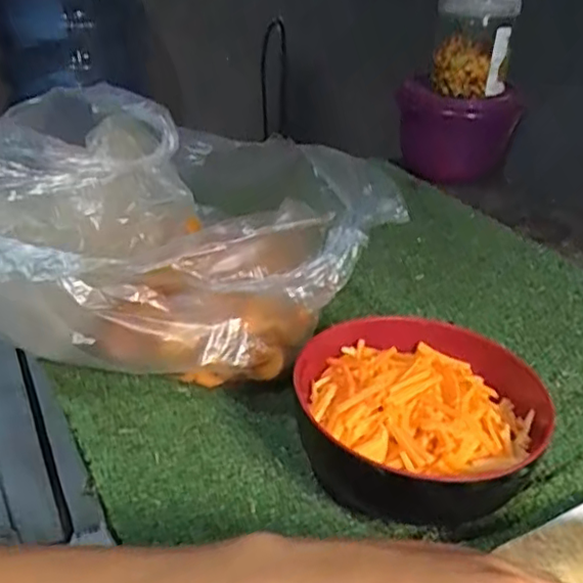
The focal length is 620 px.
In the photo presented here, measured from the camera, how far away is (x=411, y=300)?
0.554 m

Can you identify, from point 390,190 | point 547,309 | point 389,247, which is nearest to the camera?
point 390,190

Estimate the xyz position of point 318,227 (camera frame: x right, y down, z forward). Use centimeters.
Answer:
(1.5, -3.6, 35.6)

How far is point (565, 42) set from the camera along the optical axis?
138.9 centimetres

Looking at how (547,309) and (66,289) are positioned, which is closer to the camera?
(66,289)

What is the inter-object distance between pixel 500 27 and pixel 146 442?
0.566 metres

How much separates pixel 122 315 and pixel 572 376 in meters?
0.326

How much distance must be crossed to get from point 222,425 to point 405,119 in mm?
514

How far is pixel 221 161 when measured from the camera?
0.428 m

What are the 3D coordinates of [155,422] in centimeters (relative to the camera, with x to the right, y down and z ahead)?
(-8.8, 8.5, 40.4)

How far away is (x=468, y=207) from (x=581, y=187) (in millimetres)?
1008

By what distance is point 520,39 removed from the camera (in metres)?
1.369

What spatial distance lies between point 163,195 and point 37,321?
12.0cm

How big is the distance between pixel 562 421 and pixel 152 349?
0.279 meters

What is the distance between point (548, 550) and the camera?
292mm

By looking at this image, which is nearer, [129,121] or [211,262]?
[211,262]

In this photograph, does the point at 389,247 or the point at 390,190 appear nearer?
the point at 390,190

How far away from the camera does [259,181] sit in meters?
0.455

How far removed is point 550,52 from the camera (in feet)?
4.577

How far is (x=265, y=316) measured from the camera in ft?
1.449

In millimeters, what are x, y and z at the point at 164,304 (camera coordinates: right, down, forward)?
(-79, 8, 385)

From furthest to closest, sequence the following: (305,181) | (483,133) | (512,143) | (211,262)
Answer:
(512,143)
(483,133)
(305,181)
(211,262)

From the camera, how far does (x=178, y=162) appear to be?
414 millimetres
